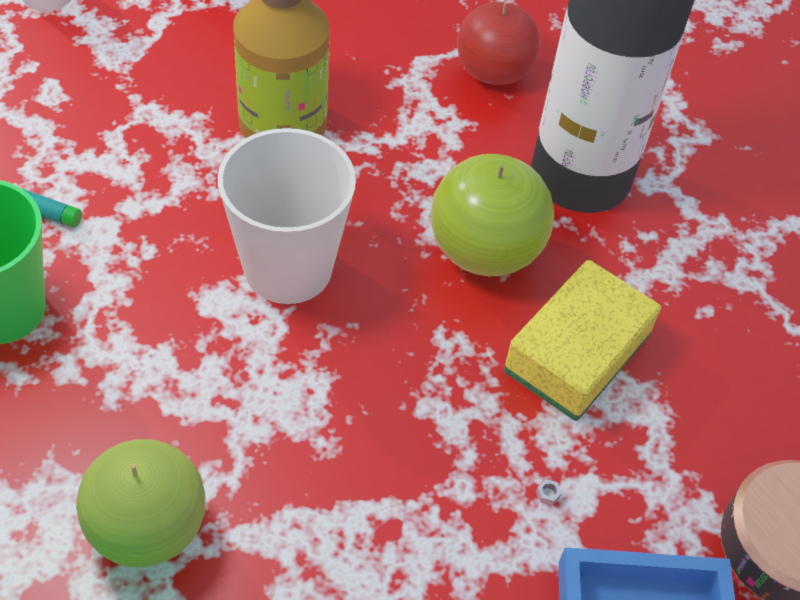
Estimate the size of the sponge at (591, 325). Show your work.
Actual size ≈ 9.5 cm
Opposite edges: (535, 392), (626, 284)
Size in the image = √((626 − 535)² + (392 − 284)²) = 141 px
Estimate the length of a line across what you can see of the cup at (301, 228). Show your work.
Actual size ≈ 11.2 cm
Opposite edges: (271, 130), (320, 291)
Size in the image = √((320 − 271)² + (291 − 130)²) = 168 px
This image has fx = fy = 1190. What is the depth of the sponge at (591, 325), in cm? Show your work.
Distance from the camera = focal length × actual size / size in the image = 1190 × 9.5 / 141 = 80.2 cm
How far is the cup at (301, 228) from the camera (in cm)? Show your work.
Distance from the camera = focal length × actual size / size in the image = 1190 × 11.2 / 168 = 79.3 cm
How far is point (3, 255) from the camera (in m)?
0.78
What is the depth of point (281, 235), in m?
0.72
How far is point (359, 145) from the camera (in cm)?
88.9
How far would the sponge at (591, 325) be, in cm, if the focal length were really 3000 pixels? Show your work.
Distance from the camera = focal length × actual size / size in the image = 3000 × 9.5 / 141 = 202.1 cm
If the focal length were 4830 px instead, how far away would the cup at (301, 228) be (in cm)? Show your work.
Distance from the camera = focal length × actual size / size in the image = 4830 × 11.2 / 168 = 322.0 cm
